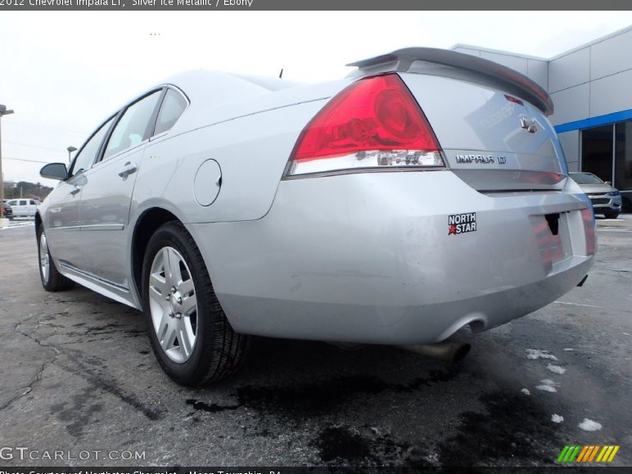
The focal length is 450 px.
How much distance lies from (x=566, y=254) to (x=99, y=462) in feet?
6.33

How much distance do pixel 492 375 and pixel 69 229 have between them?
3140 millimetres

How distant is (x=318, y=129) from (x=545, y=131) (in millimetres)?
1241

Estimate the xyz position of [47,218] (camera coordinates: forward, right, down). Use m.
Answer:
(4.16, -2.49, -0.17)

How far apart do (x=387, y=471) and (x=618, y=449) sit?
2.76 feet

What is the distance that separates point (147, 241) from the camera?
2460 mm

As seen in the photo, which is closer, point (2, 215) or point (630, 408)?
point (630, 408)

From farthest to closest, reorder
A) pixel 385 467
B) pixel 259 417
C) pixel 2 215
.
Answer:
pixel 2 215, pixel 259 417, pixel 385 467

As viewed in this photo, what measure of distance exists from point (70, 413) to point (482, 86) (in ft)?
7.03

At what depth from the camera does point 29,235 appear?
15060 millimetres

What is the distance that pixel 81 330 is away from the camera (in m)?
3.04

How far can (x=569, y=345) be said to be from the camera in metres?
2.65

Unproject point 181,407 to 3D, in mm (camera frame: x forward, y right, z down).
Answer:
(1869, -560, 708)

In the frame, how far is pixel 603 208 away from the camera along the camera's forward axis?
13753mm

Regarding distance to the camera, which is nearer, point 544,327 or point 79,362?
point 79,362

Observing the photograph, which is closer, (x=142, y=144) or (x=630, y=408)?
(x=630, y=408)

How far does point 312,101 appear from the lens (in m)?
1.62

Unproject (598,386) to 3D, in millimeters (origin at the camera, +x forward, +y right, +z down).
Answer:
(2067, 1297, 687)

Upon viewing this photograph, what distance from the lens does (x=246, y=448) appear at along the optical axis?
1569 mm

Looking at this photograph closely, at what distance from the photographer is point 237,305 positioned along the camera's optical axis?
1.71m

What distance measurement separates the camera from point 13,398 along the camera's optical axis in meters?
2.00

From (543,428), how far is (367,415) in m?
0.66

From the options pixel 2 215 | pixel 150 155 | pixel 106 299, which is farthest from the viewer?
pixel 2 215
